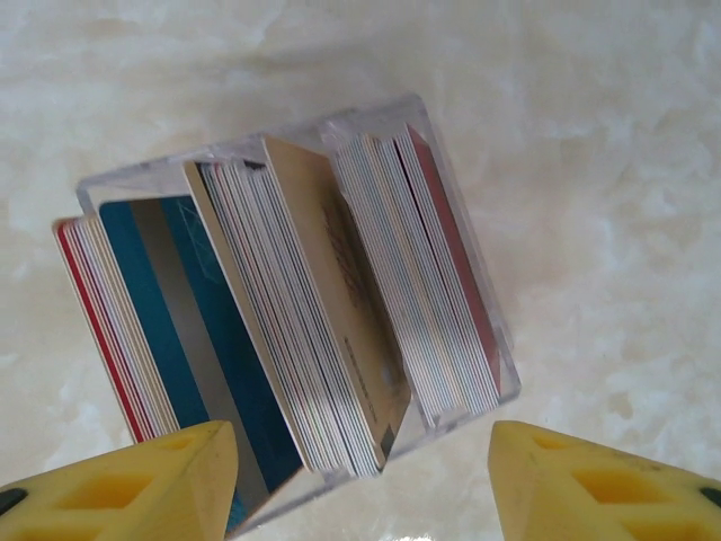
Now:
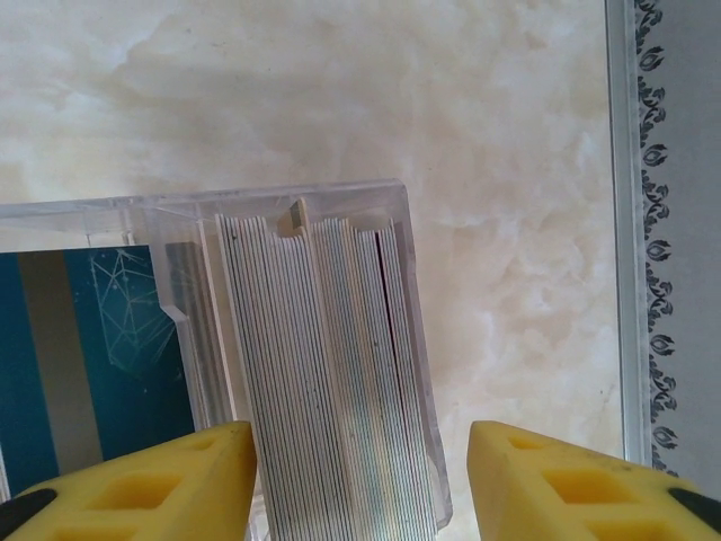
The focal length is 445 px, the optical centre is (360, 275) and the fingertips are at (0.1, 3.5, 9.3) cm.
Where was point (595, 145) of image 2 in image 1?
[715, 34]
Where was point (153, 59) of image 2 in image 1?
[283, 32]
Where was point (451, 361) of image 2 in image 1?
[568, 267]
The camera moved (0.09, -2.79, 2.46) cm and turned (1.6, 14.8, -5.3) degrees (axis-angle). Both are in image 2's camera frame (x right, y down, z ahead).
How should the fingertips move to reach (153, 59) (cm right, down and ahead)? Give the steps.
Same point in image 1: (283, 32)
Lens distortion: small
Corrected for the turn = (283, 32) rotated by (-1.6, -14.8, 5.3) degrees = (183, 18)
Disparity in y = 18 - 59 = -41 px
Pixels from centre = 18 - 275 = -257 px
Depth = (focal length * move down - pixels from centre * move ahead) / disparity = (445 * (-2.79) - (-257) * 2.46) / (-41) = (-1241.55 - (-632.22)) / (-41) = -609.33 / (-41) = 14.9 cm
Right of the camera: about -7.0 cm
Down from the camera: about -7.3 cm
From the fingertips = (right, down, depth) - fingertips = (-7.0, -7.3, 14.9) - (0.1, 3.5, 9.3) = (-7.1, -10.8, 5.6) cm
Would the fingertips close on that exact spot? no
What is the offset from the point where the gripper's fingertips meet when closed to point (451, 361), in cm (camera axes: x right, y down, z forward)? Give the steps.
Same point in image 1: (568, 267)
Lens distortion: small
Corrected for the turn = (568, 267) rotated by (-1.6, -14.8, 5.3) degrees = (440, 292)
Disparity in y = 292 - 361 = -69 px
Pixels from centre = 292 - 275 = 17 px
Depth = (focal length * move down - pixels from centre * move ahead) / disparity = (445 * (-2.79) - 17 * 2.46) / (-69) = (-1241.55 - 41.82) / (-69) = -1283.37 / (-69) = 18.6 cm
Right of the camera = (x - centre x) * depth / focal length = (451 - 360) * 18.6 / 445 = 3.8 cm
Down from the camera = (y - centre y) * depth / focal length = (361 - 275) * 18.6 / 445 = 3.6 cm
From the fingertips = (right, down, depth) - fingertips = (3.8, 3.6, 18.6) - (0.1, 3.5, 9.3) = (3.7, 0.1, 9.3) cm
Would the fingertips close on that exact spot? no
